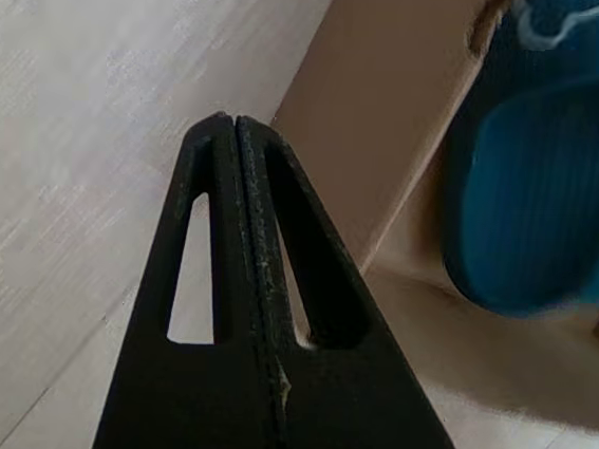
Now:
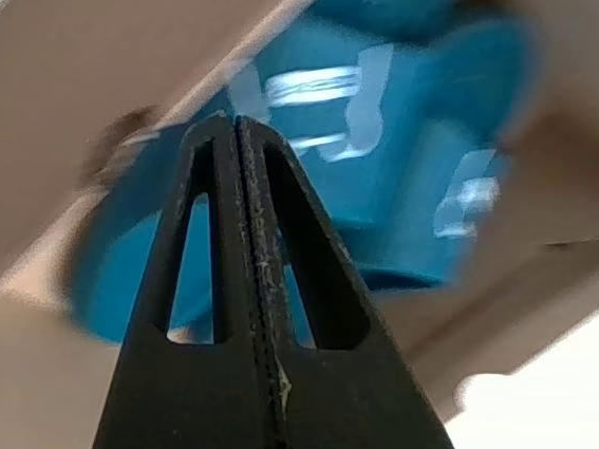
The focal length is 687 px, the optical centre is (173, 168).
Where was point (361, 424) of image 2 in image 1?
on the gripper
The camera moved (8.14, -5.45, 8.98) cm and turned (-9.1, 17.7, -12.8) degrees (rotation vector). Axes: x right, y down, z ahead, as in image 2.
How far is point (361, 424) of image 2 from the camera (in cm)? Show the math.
Same point in image 1: it moves with the camera, so can't triangulate
Depth by eye ≈ 7.1 cm
